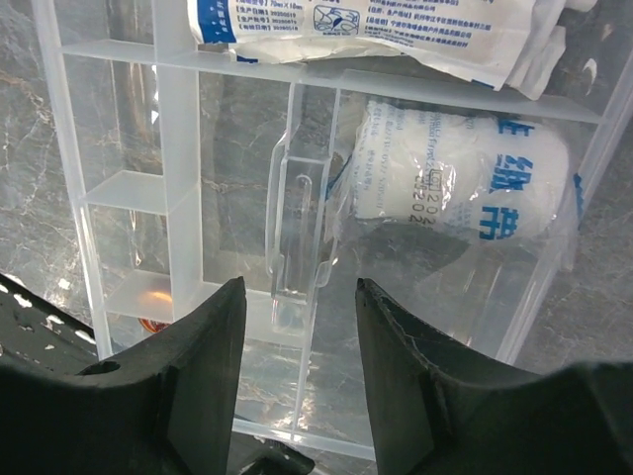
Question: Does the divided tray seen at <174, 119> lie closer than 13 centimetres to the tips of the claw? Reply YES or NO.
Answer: YES

